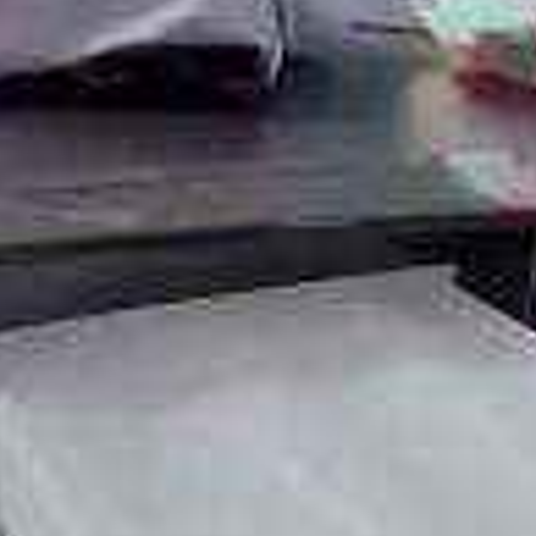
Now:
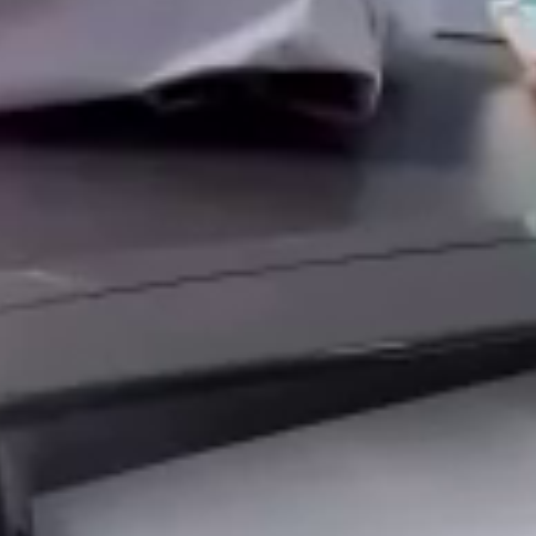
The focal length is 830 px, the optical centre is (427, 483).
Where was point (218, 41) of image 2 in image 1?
[133, 21]
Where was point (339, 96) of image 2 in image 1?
[243, 68]
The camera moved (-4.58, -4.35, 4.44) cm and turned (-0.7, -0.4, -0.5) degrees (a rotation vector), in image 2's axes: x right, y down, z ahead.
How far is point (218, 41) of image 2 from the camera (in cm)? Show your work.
Match in image 1: (133, 21)
Lens distortion: too large to triangulate
Depth by eye ≈ 26.2 cm
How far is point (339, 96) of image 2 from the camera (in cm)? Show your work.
Match in image 1: (243, 68)
Lens distortion: too large to triangulate
Depth by eye ≈ 30.7 cm
